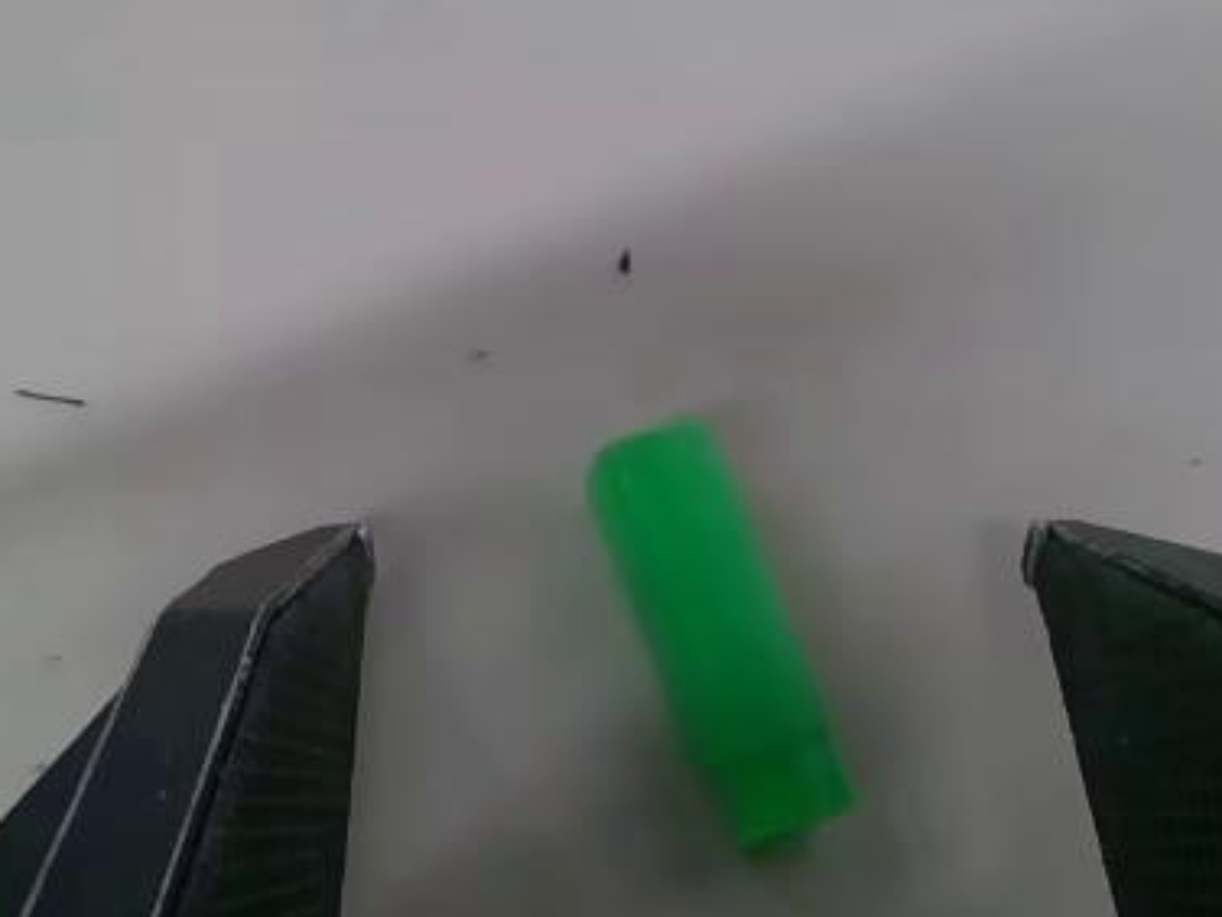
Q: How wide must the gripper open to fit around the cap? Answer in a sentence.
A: Edge to edge, the cap spans 0.011 meters.
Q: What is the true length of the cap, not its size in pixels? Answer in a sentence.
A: In real life, the cap is about 0.033 meters long.
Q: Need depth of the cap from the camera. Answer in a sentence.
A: In this image, the depth of the cap is roughly 0.098 meters.
